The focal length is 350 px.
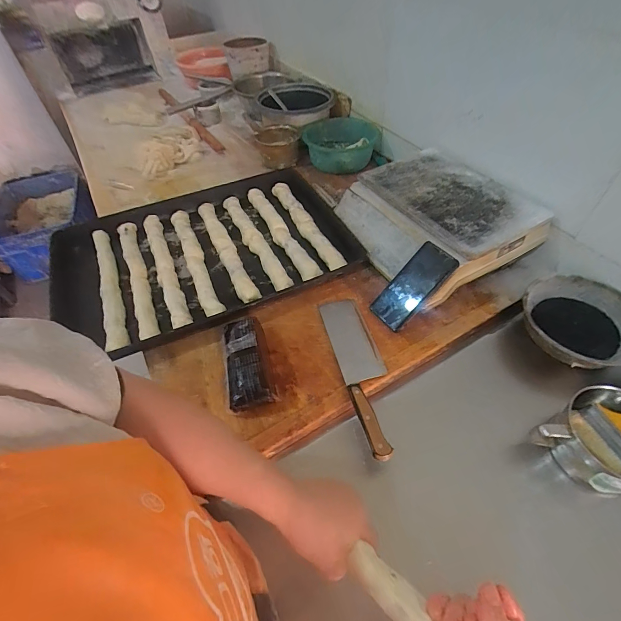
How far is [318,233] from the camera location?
78.2 cm

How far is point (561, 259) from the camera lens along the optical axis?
0.705 meters

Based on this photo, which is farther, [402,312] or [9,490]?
[402,312]

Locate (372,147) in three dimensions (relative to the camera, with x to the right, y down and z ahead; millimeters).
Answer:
(182, -473, 1021)

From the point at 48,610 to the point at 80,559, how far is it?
0.024 m

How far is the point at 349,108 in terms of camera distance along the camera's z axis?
1.173 m

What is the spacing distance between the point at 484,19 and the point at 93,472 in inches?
45.82

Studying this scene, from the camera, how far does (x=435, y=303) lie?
63.1 cm

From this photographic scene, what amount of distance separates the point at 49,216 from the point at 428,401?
2.534 meters

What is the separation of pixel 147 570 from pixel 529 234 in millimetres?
747

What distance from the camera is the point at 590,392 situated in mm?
502

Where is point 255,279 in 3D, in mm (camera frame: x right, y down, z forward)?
(-115, -63, 727)

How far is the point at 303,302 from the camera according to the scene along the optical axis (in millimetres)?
689

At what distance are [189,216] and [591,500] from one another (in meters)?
0.947

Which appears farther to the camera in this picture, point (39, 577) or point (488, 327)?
point (488, 327)

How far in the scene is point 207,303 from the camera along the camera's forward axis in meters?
0.650

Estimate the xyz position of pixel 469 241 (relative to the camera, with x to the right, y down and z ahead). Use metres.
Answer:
(0.280, -0.121, 0.619)

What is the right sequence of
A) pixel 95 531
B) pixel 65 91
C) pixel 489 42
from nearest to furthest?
pixel 95 531
pixel 489 42
pixel 65 91

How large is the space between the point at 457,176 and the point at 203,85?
1.345m

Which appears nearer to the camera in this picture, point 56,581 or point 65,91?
point 56,581

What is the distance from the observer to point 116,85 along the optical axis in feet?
5.435

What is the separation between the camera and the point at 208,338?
0.645 meters

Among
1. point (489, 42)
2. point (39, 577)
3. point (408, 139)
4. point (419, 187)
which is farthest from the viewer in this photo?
point (408, 139)
